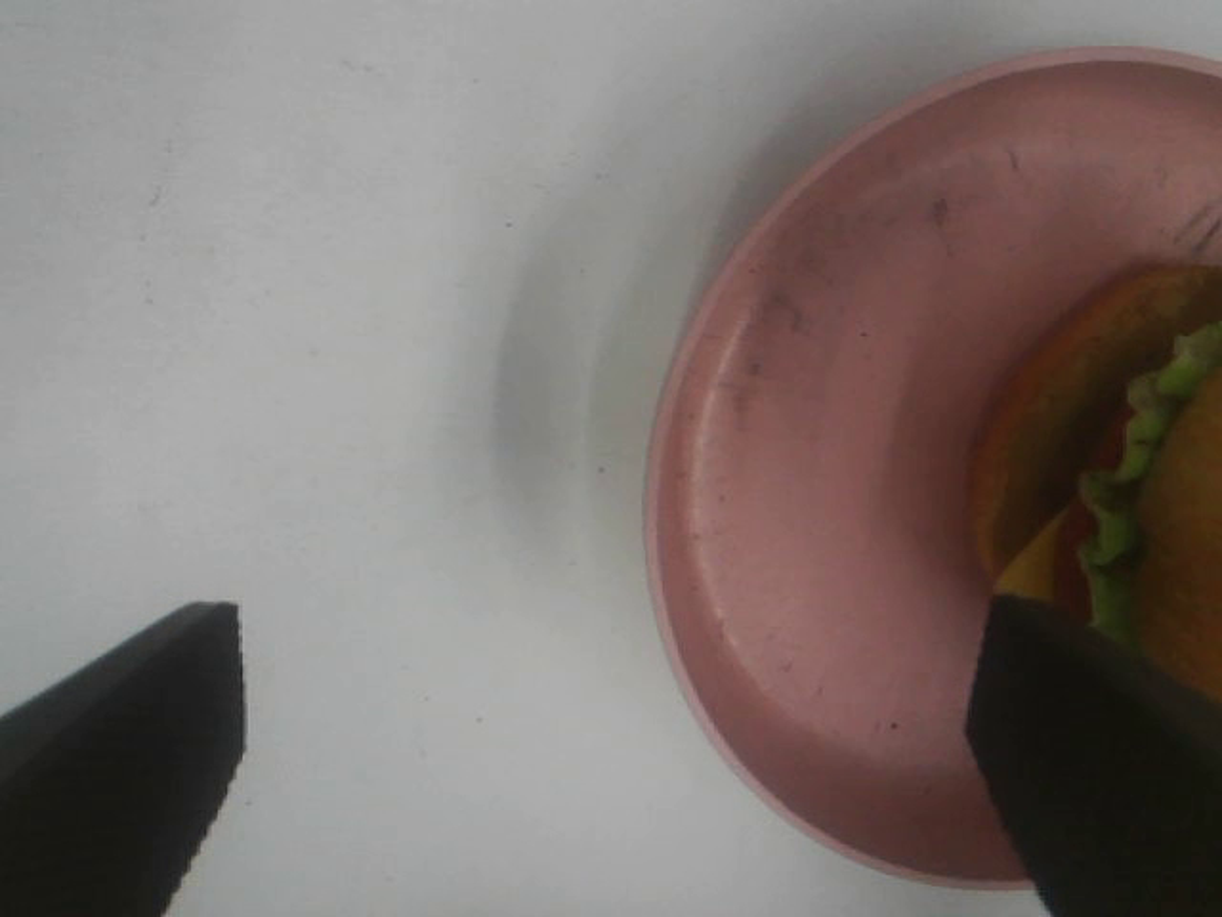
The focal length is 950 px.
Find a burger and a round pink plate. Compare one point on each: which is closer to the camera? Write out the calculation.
Burger: at (1146, 480), depth ~ 18.8 cm
Round pink plate: at (821, 518), depth ~ 25.2 cm
Compare the depths: 18.8 < 25.2
Answer: burger
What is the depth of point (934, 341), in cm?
24.6
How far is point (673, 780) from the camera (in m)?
0.267
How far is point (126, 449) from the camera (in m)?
0.227
